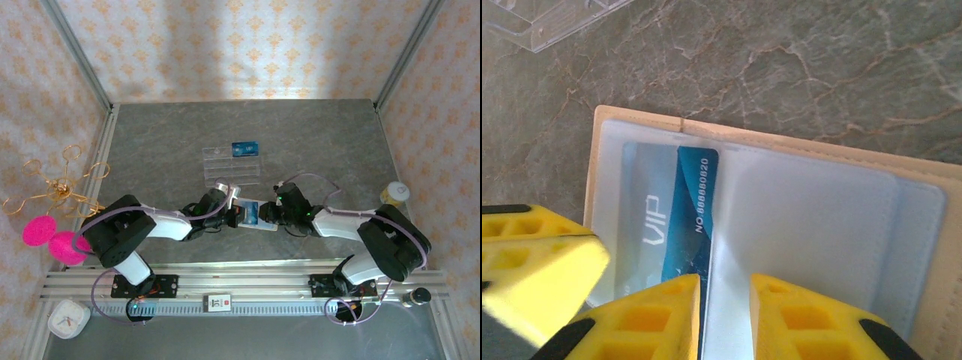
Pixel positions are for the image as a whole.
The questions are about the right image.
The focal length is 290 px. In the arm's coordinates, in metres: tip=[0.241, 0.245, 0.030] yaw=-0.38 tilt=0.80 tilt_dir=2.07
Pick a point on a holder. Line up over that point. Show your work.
Holder: pixel (947, 300)
Going straight down, the gripper lands at: (744, 279)
Error right in the image ≈ 0.056 m
Error up in the image ≈ 0.004 m
Image right, in the arm's axes = (cos(yaw), sin(yaw)) = (cos(-0.38), sin(-0.38)) = (0.929, -0.371)
Image up, in the arm's axes = (-sin(yaw), cos(yaw)) = (0.371, 0.929)
Move = error right × image right + error up × image up = 0.056 × (0.929, -0.371) + 0.004 × (0.371, 0.929) = (0.054, -0.017) m
Target = tip + move = (0.241, 0.245) + (0.054, -0.017) = (0.295, 0.228) m
Length of the move = √(0.054² + (-0.017)²) = 0.057 m
Lined up already (within 0.02 m)? 0.057 ≥ 0.02, so no
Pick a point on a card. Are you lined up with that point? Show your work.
Card: pixel (696, 202)
Going straight down, the gripper lands at: (744, 279)
Error right in the image ≈ -0.019 m
Error up in the image ≈ 0.026 m
Image right, in the arm's axes = (cos(yaw), sin(yaw)) = (cos(-0.38), sin(-0.38)) = (0.929, -0.371)
Image up, in the arm's axes = (-sin(yaw), cos(yaw)) = (0.371, 0.929)
Move = error right × image right + error up × image up = -0.019 × (0.929, -0.371) + 0.026 × (0.371, 0.929) = (-0.008, 0.031) m
Target = tip + move = (0.241, 0.245) + (-0.008, 0.031) = (0.233, 0.276) m
Length of the move = √((-0.008)² + 0.031²) = 0.032 m
Lined up (within 0.02 m)? 0.032 ≥ 0.02, so no
